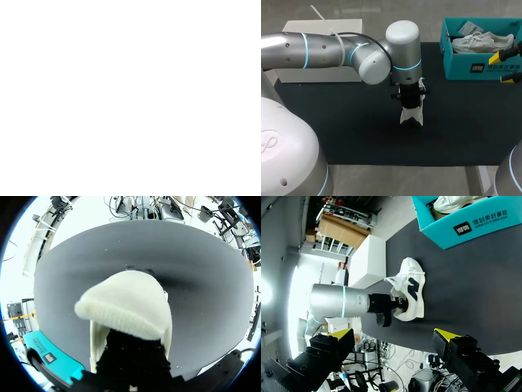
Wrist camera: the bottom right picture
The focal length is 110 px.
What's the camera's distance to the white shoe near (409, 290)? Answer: 431 millimeters.
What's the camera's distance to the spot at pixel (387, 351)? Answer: 1802 millimeters.
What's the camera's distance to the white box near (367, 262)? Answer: 634 millimeters.
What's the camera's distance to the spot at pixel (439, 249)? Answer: 413 millimeters.
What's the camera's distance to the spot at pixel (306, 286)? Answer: 3666 millimeters.
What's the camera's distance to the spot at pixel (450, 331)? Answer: 342 millimeters.
